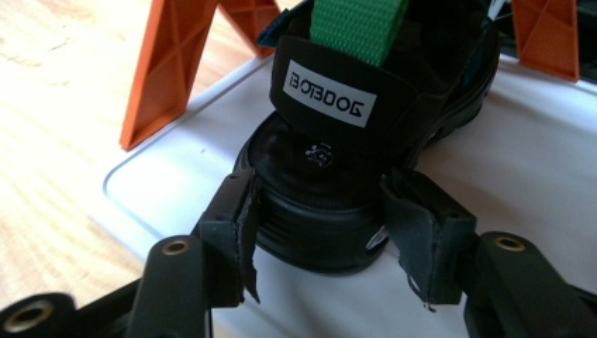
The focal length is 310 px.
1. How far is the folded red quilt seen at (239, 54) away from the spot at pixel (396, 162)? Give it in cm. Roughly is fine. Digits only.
Folded red quilt not found
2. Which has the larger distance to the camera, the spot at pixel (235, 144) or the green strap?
spot at pixel (235, 144)
